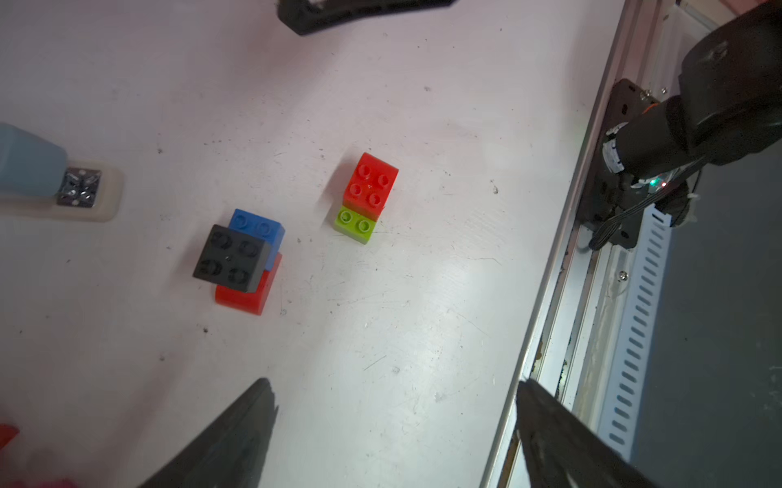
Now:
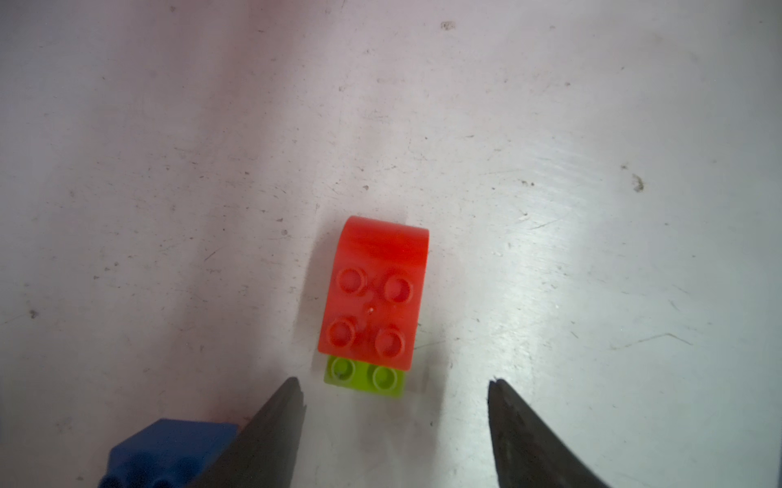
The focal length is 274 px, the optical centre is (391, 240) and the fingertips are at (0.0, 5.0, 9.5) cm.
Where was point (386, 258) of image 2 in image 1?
[379, 168]
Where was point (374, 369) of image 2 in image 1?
[360, 221]
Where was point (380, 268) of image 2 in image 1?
[376, 171]
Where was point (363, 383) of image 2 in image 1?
[353, 227]
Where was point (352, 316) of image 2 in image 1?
[360, 188]
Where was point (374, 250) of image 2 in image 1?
[374, 164]
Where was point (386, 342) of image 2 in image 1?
[372, 203]
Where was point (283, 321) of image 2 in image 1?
[311, 199]
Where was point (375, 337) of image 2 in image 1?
[369, 196]
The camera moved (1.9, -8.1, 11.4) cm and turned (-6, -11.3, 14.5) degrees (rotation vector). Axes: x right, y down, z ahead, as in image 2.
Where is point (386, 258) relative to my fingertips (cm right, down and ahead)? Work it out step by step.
Match in image 1: (379, 168)
Lens distortion: small, but non-square pixels can throw off triangulation
Depth ~ 9.6 cm
Right of the camera = (x - centre x) * depth / focal length = (386 - 391) * 9.6 / 274 = -0.2 cm
Down from the camera = (y - centre y) * depth / focal length = (258 - 240) * 9.6 / 274 = 0.6 cm
From the fingertips = (right, down, depth) - fingertips = (-0.2, 0.6, 9.6) - (0.0, 5.0, 9.5) = (-0.2, -4.4, 0.1) cm
Between the fingers? no
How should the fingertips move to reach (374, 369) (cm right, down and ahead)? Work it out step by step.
Match in image 1: (360, 221)
Lens distortion: small
Corrected for the turn = (360, 221) rotated by (6, 11.3, -14.5) degrees = (406, 194)
Shift in y = 194 - 369 = -175 px
Pixels from centre = 194 - 240 = -46 px
Depth = (focal length * move down - pixels from centre * move ahead) / shift = (274 * (-8.1) - (-46) * 11.4) / (-175) = (-2219.4 - (-524.4)) / (-175) = -1695 / (-175) = 9.7 cm
Right of the camera ~ -0.6 cm
Down from the camera ~ 4.3 cm
From the fingertips = (right, down, depth) - fingertips = (-0.6, 4.3, 9.7) - (0.0, 5.0, 9.5) = (-0.6, -0.7, 0.2) cm
Between the fingers? yes
